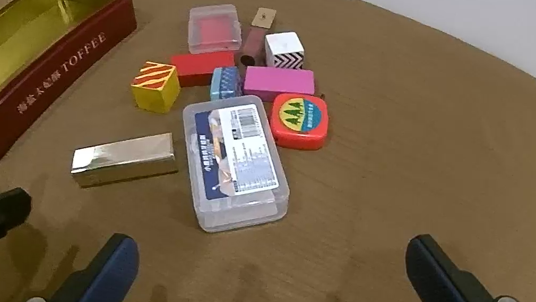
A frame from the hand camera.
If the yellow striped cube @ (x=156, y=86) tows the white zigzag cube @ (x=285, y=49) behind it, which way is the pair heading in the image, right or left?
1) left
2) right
1) left
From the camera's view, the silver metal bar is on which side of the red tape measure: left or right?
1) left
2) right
1) left
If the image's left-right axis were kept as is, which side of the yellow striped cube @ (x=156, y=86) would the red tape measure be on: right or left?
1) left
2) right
2) right
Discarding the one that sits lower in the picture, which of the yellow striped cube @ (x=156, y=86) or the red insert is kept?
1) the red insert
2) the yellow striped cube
1) the red insert
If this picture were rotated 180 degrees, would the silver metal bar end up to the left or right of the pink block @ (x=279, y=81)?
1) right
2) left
1) right
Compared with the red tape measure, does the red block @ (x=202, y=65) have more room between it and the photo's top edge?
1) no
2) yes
1) no
